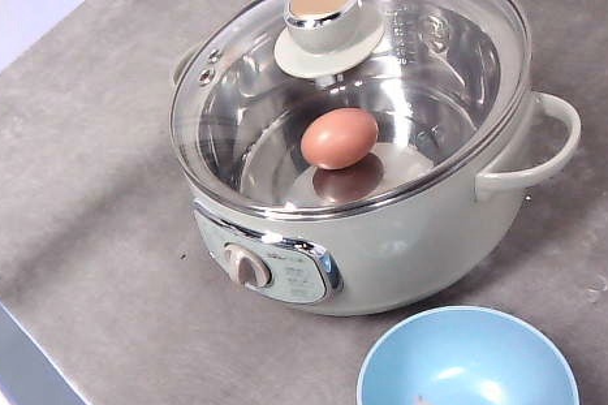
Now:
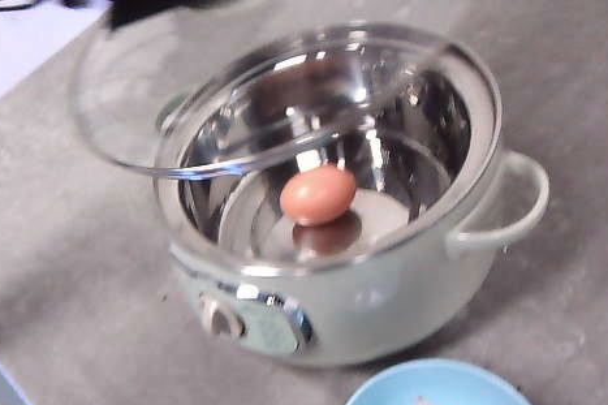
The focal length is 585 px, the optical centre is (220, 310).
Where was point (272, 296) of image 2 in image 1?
[300, 241]
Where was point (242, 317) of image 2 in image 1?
[269, 264]
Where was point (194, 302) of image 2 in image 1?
[219, 252]
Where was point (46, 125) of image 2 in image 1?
[58, 89]
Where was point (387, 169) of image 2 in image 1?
[410, 119]
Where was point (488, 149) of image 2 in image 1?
[516, 89]
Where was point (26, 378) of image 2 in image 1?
[48, 336]
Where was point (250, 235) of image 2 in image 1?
[272, 183]
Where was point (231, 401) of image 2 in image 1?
[253, 354]
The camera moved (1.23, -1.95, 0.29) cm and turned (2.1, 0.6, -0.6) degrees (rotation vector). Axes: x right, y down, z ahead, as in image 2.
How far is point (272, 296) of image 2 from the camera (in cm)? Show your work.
Match in image 1: (300, 241)
Lens distortion: small
With the camera's turn undone = (300, 241) rotated by (-2.1, -0.6, 0.6) degrees = (294, 264)
Shift in y = 264 − 296 = -32 px
Pixels from centre = 264 − 310 = -46 px
Depth = (focal length × move down − pixels from centre × move ahead) / shift = (585 × (-1.95) − (-46) × 0.29) / (-32) = (-1140.75 − (-13.34)) / (-32) = -1127.41 / (-32) = 35.2 cm
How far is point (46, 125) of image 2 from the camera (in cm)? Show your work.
Match in image 1: (58, 89)
Lens distortion: small
With the camera's turn undone = (58, 89) rotated by (-2.1, -0.6, 0.6) degrees = (56, 111)
Shift in y = 111 − 125 = -14 px
Pixels from centre = 111 − 310 = -199 px
Depth = (focal length × move down − pixels from centre × move ahead) / shift = (585 × (-1.95) − (-199) × 0.29) / (-14) = (-1140.75 − (-57.71)) / (-14) = -1083.04 / (-14) = 77.4 cm
